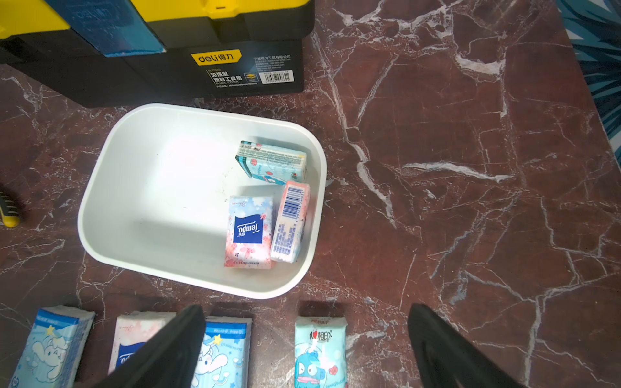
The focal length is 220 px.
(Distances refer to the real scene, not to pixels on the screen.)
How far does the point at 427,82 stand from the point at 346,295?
0.287 m

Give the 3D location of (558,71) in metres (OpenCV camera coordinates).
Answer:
(0.345, -0.151, 0.296)

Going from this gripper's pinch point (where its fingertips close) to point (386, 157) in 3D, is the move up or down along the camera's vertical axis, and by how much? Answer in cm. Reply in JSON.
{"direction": "up", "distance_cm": 9.2}

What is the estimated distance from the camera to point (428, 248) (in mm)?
257

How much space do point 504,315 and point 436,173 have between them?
160 millimetres

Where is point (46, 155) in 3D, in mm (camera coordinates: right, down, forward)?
(-377, -48, 317)

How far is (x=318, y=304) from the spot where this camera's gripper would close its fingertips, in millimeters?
171

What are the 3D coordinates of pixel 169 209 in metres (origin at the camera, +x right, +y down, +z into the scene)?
(-0.176, 0.022, 0.282)

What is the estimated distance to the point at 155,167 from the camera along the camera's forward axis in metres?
0.293

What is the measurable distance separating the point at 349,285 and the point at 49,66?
0.406 metres

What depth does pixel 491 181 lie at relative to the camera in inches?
10.60

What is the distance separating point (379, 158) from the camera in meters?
0.284

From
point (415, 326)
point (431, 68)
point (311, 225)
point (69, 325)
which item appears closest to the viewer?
point (415, 326)

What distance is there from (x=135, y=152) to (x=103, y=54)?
0.095 meters

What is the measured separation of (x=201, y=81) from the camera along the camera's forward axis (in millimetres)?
277

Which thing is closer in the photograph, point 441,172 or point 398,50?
point 441,172

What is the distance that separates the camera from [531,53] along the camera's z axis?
0.305m

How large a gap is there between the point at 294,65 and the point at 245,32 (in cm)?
6.5

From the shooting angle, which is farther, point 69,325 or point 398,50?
point 398,50

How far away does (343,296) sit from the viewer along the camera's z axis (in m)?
0.251

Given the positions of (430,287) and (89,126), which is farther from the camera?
(89,126)

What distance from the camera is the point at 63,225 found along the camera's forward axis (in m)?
0.291

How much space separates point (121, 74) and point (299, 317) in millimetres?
336

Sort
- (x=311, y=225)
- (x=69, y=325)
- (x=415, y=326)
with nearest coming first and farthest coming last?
(x=415, y=326) < (x=311, y=225) < (x=69, y=325)

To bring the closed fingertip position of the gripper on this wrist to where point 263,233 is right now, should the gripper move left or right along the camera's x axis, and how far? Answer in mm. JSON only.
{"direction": "left", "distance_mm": 47}

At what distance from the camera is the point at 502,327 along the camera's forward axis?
0.234 meters

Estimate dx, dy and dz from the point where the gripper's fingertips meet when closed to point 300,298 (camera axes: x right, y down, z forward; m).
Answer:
(-0.006, 0.066, 0.158)
